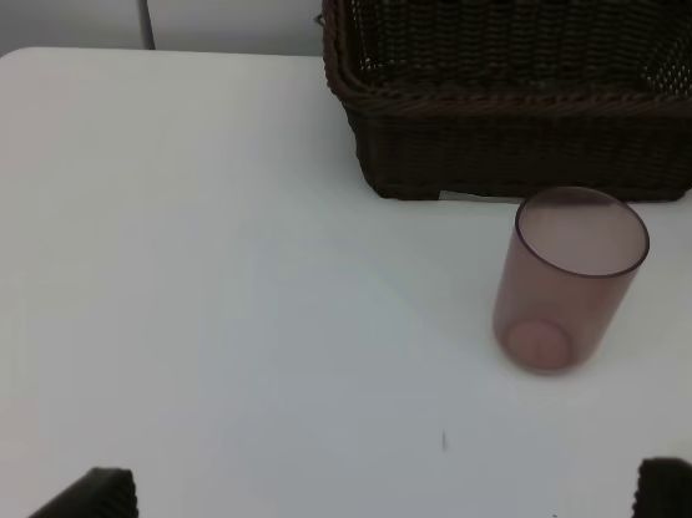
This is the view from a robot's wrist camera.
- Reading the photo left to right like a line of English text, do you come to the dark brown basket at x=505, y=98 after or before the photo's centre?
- After
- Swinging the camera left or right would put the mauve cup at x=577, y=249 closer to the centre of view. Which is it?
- Right
